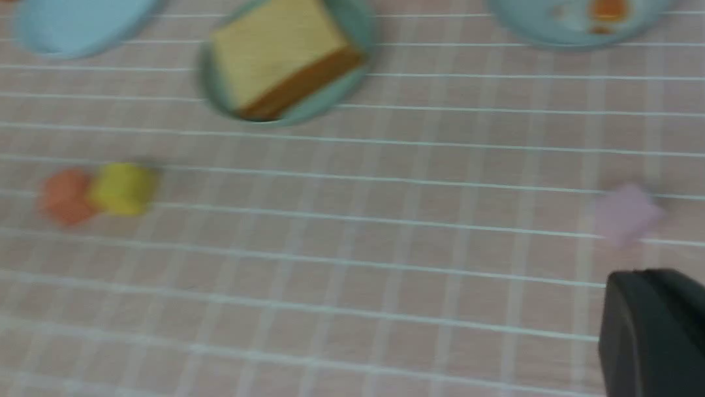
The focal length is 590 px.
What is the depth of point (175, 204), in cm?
54.9
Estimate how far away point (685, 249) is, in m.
0.44
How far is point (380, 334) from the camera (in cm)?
45.0
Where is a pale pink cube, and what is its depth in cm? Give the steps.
Location: (627, 211)
Edge pixels: (600, 235), (647, 193)
Apparent size = √((647 − 600)² + (235 − 193)²) = 63 px
True size ≈ 4.7 cm
Depth = focal length × true size ÷ apparent size = 590 × 4.7 ÷ 63 = 44.0 cm
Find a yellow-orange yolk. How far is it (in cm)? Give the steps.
Location: (610, 4)
Edge pixels: (588, 5), (629, 8)
Apparent size = √((629 − 588)² + (8 − 5)²) = 41 px
True size ≈ 3.7 cm
Depth = focal length × true size ÷ apparent size = 590 × 3.7 ÷ 41 = 53.2 cm
